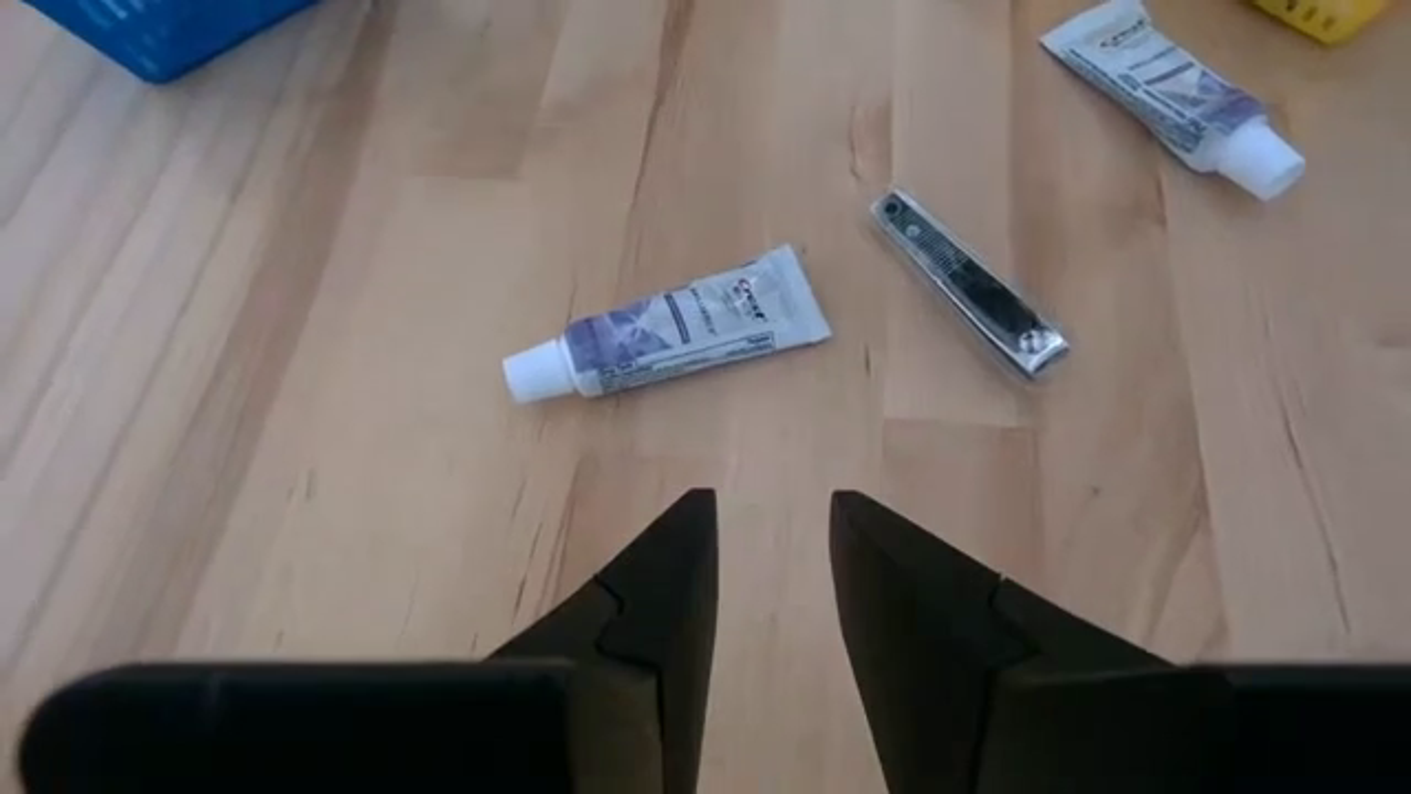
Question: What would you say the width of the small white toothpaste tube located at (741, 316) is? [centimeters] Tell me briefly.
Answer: Just about 2.6 centimeters.

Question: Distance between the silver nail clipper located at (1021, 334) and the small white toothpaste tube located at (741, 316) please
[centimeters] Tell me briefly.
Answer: Somewhere around 8.4 centimeters.

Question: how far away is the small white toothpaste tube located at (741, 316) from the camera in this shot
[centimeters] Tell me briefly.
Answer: Around 22.6 centimeters.

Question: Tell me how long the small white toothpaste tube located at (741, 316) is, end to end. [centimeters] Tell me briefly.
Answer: Estimated 10.0 centimeters.

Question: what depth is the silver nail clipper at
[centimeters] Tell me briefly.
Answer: Somewhere near 21.2 centimeters.

